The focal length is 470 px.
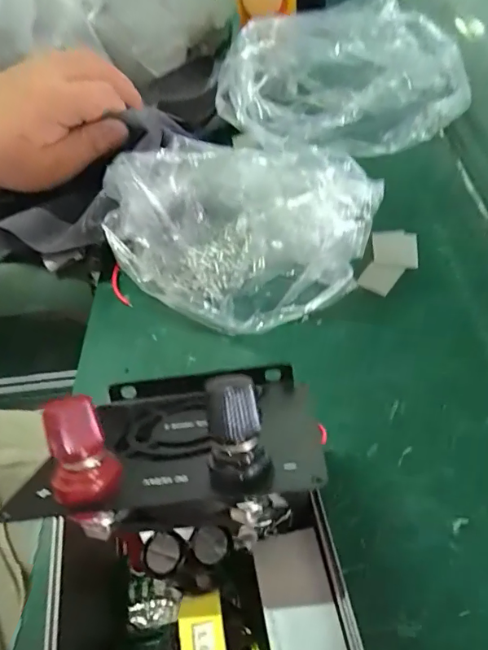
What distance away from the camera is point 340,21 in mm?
375

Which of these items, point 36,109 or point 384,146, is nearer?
point 36,109

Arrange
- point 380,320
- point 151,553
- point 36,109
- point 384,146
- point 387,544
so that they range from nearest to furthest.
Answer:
point 151,553 < point 387,544 < point 380,320 < point 36,109 < point 384,146

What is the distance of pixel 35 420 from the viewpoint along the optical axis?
0.383 meters

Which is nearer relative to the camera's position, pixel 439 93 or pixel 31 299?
pixel 31 299

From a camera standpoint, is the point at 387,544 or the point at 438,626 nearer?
the point at 438,626

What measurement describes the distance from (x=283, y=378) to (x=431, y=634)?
12.1 centimetres

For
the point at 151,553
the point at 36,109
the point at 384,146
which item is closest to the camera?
the point at 151,553

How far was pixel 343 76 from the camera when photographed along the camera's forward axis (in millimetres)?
420

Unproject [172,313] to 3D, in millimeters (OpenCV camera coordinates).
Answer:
(-47, -7, 307)

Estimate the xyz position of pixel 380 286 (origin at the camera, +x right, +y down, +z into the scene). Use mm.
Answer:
(90, -25, 306)

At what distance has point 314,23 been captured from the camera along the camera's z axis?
38.1 centimetres

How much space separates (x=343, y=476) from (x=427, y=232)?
8.07 inches

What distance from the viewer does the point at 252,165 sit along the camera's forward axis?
0.336 metres

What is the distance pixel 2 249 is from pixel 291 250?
0.222 metres

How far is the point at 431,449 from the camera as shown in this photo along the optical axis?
23.2 cm

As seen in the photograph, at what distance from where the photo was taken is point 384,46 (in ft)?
1.222

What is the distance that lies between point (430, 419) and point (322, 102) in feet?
1.062

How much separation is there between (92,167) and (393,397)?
26.2 centimetres

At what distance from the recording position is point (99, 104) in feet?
1.078

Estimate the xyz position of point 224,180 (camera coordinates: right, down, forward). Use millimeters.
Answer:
(-14, -105, 343)

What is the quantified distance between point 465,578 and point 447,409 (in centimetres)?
8.1

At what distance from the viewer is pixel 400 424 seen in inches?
9.57
